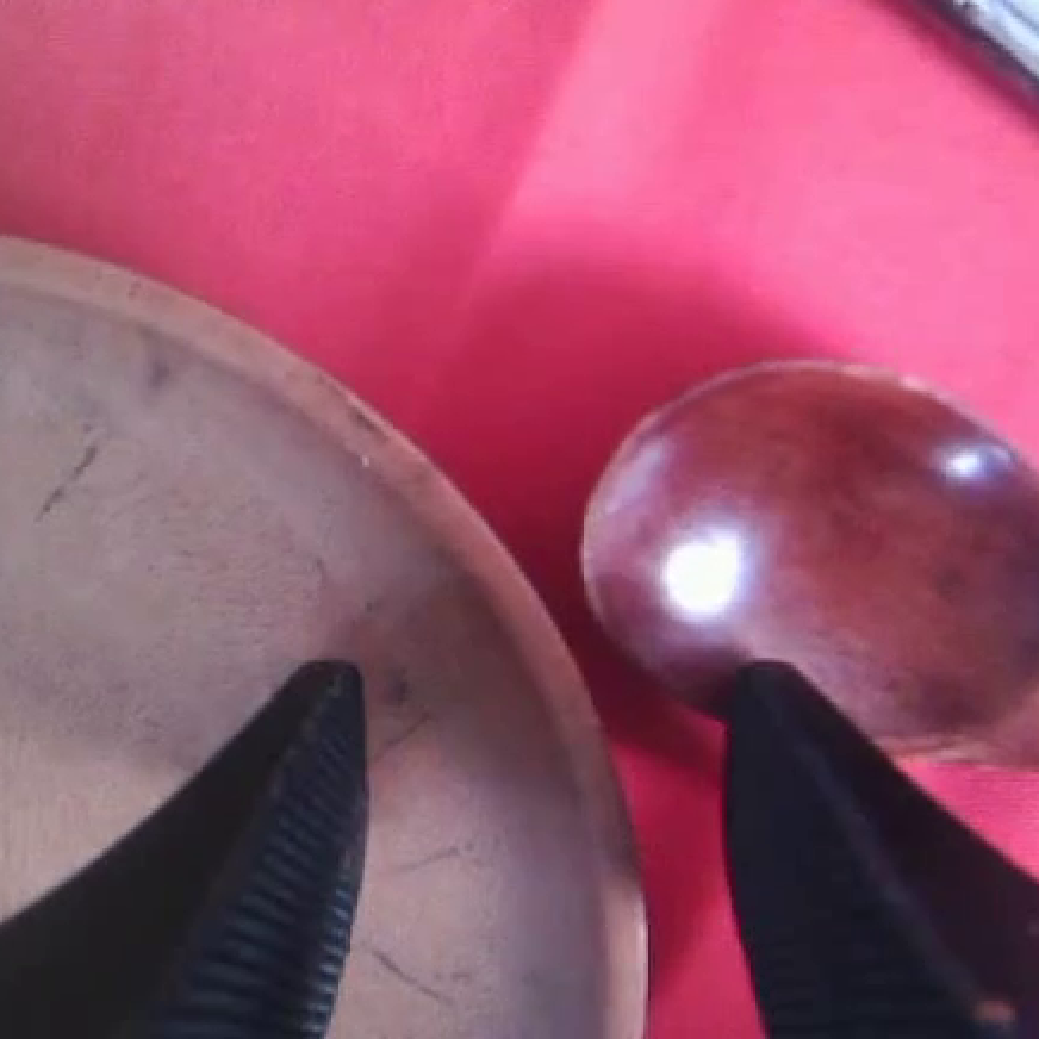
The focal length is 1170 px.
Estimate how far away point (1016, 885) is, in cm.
7.8
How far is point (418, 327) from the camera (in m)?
0.124
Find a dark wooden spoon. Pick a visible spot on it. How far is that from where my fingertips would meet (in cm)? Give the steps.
Where the fingertips would meet: pixel (557, 749), depth ≈ 12.0 cm
Dark wooden spoon: pixel (813, 515), depth ≈ 11.8 cm
Forward = object depth - fingertip depth = 11.8 - 12.0 = -0.2 cm
Right of the fingertips ≈ 2.6 cm
Down from the fingertips ≈ -2.4 cm
Total distance = √(forward² + right² + down²) = √((-0.2)² + 2.6² + (-2.4)²) = 3.5 cm
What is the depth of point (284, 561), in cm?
12.5
